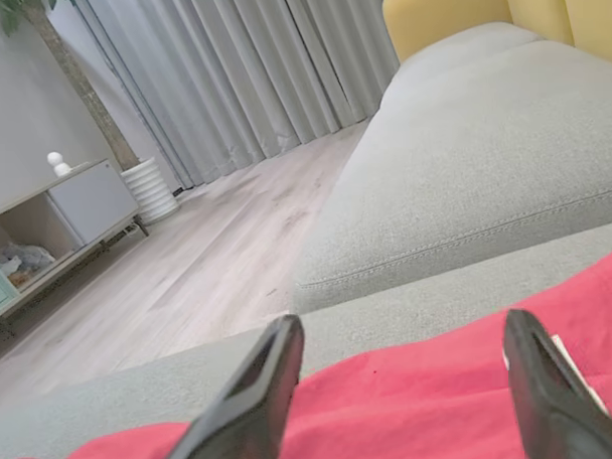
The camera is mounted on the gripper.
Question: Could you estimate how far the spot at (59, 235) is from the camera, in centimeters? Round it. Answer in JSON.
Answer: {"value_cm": 272}

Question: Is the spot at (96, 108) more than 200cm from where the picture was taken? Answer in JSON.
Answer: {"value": true}

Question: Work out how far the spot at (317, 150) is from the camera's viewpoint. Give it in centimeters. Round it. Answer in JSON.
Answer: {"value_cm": 336}

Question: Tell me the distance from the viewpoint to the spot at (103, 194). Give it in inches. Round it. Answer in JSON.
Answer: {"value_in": 116}

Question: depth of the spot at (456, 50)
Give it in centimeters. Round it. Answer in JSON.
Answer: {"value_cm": 179}

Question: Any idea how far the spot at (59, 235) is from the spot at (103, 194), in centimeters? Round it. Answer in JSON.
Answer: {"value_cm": 34}

